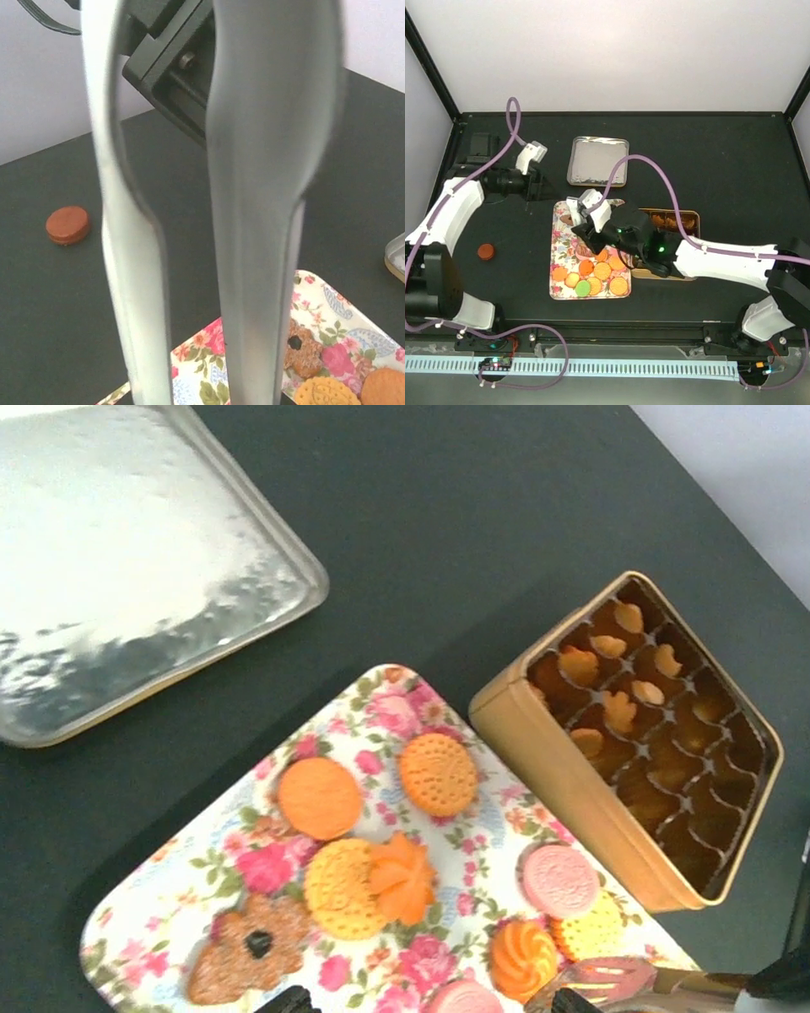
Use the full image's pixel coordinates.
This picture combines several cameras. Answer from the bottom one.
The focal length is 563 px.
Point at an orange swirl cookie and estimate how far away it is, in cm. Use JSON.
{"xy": [523, 956], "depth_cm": 29.0}
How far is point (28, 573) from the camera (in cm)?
26.3
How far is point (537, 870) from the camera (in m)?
0.32
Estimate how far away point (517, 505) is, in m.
0.48
